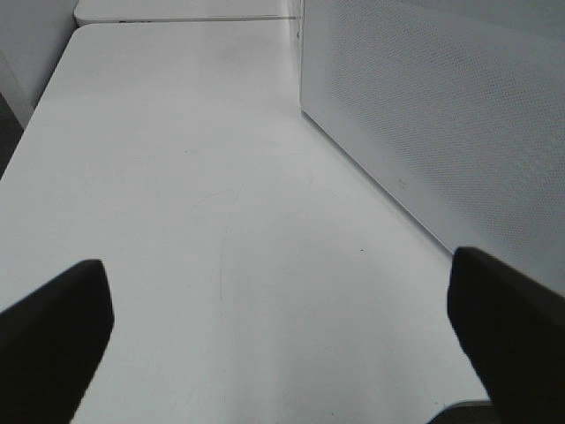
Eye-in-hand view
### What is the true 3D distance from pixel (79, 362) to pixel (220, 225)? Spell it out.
Thirty-three centimetres

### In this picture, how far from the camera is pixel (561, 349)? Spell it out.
Eight centimetres

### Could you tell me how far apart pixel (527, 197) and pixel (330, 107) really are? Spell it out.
Twenty-three centimetres

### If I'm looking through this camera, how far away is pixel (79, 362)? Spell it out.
Ten centimetres

